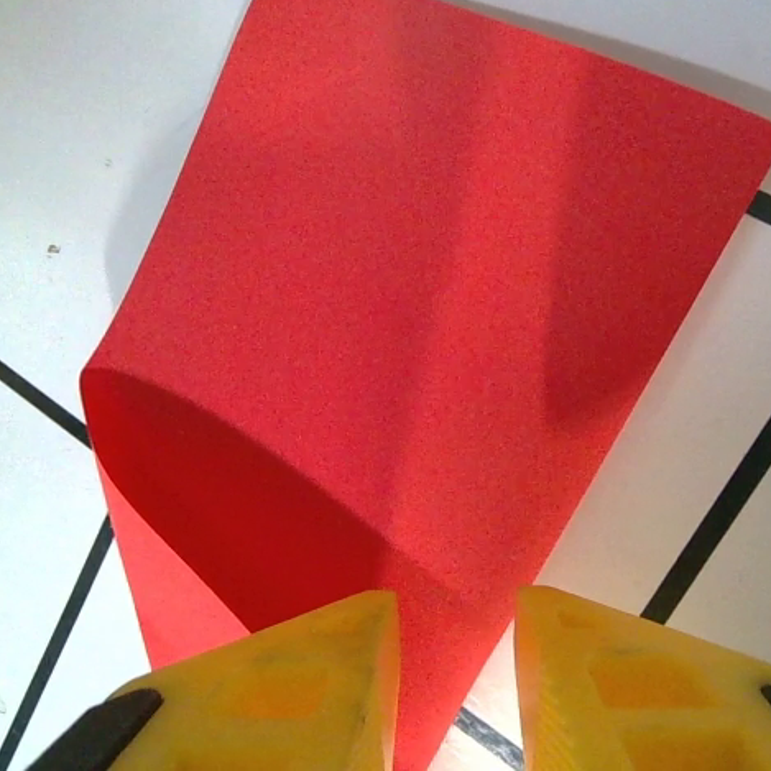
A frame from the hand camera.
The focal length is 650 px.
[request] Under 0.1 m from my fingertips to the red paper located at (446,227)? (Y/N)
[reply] Y
